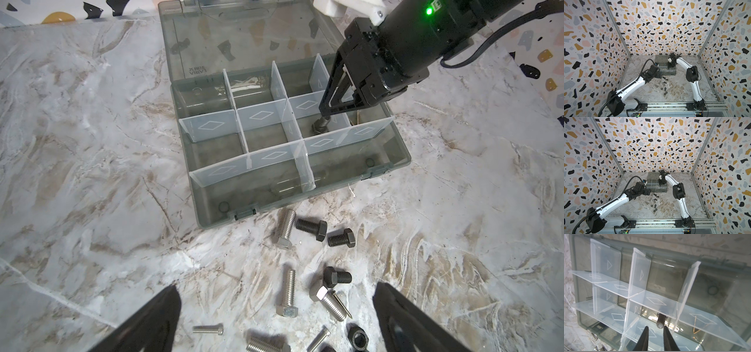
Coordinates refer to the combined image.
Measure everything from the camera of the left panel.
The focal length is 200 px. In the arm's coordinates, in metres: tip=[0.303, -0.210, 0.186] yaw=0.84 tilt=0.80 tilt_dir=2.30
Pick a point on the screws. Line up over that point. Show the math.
Screws: pixel (287, 226)
Spot straight below the gripper: (261, 273)
Error right in the picture ≈ 0.033 m
Error up in the picture ≈ 0.055 m
Picture right, in the arm's axes = (cos(yaw), sin(yaw)) = (cos(0.84), sin(0.84)) = (0.667, 0.745)
Picture up, in the arm's axes = (-sin(yaw), cos(yaw)) = (-0.745, 0.667)
Move = error right × picture right + error up × picture up = 0.033 × (0.667, 0.745) + 0.055 × (-0.745, 0.667) = (-0.019, 0.061) m
Goal = tip + move = (0.303, -0.210) + (-0.019, 0.061) = (0.284, -0.149) m
Distance to move = √((-0.019)² + 0.061²) = 0.064 m
Lined up before the move (within 0.02 m)? 0.064 ≥ 0.02, so no
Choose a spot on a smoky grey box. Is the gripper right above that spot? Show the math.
Smoky grey box: pixel (210, 209)
Spot straight below the gripper: (261, 273)
Error right in the picture ≈ -0.072 m
Error up in the picture ≈ 0.078 m
Picture right, in the arm's axes = (cos(yaw), sin(yaw)) = (cos(0.84), sin(0.84)) = (0.667, 0.745)
Picture up, in the arm's axes = (-sin(yaw), cos(yaw)) = (-0.745, 0.667)
Move = error right × picture right + error up × picture up = -0.072 × (0.667, 0.745) + 0.078 × (-0.745, 0.667) = (-0.106, -0.002) m
Goal = tip + move = (0.303, -0.210) + (-0.106, -0.002) = (0.197, -0.212) m
Distance to move = √((-0.106)² + (-0.002)²) = 0.106 m
Lined up (within 0.02 m)? 0.106 ≥ 0.02, so no
